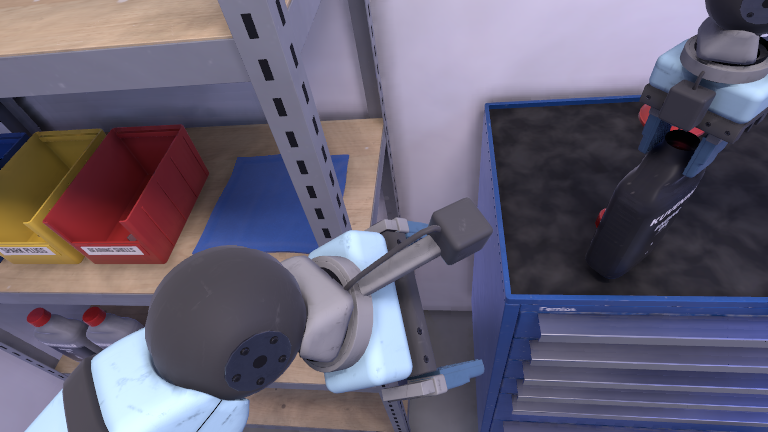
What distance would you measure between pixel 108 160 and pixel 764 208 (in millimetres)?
1120

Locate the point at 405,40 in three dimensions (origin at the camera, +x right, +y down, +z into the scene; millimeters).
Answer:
(41, -339, 826)

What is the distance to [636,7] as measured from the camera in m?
0.74

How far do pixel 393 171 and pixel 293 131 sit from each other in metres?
0.65

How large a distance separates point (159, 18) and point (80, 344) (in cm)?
94.9

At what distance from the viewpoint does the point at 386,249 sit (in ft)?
0.94

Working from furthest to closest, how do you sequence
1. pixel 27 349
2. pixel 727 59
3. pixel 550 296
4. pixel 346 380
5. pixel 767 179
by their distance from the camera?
1. pixel 27 349
2. pixel 767 179
3. pixel 550 296
4. pixel 727 59
5. pixel 346 380

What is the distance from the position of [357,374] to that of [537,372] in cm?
61.1

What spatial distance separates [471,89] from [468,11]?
0.540 ft

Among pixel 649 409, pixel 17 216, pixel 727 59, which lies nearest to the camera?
pixel 727 59

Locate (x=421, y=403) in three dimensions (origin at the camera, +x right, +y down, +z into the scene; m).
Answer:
(0.127, 0.637, 1.453)

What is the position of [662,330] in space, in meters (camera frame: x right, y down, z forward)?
(0.385, 0.158, 0.592)

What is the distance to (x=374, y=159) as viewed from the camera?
858 mm

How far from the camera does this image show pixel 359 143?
2.939 feet

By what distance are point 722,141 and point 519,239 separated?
303 mm

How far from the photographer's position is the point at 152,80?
15.08 inches

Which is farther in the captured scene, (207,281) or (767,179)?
(767,179)

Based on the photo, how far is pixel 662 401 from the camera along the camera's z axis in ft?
2.58

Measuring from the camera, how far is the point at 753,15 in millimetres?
330

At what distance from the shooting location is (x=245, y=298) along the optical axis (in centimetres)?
19.2

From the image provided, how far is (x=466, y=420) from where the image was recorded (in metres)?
1.40

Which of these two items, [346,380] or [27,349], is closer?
[346,380]

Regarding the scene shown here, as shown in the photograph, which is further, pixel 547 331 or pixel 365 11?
pixel 365 11
